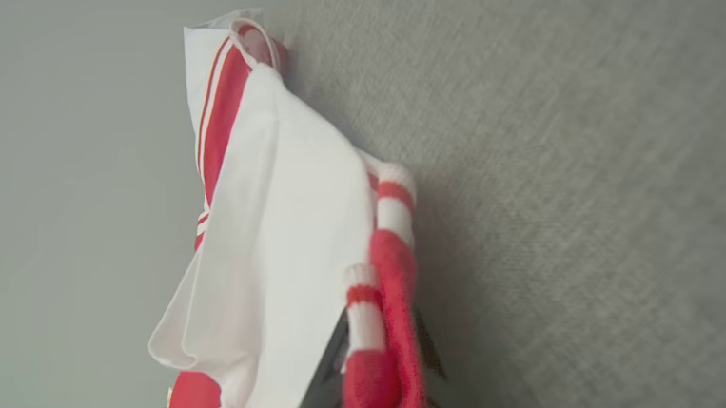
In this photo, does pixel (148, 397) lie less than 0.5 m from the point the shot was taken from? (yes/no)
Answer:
no
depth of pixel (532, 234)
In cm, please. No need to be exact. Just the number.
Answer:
8
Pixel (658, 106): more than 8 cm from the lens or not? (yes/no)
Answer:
no
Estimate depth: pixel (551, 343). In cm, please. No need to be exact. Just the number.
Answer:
7
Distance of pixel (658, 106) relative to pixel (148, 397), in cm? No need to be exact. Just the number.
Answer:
112
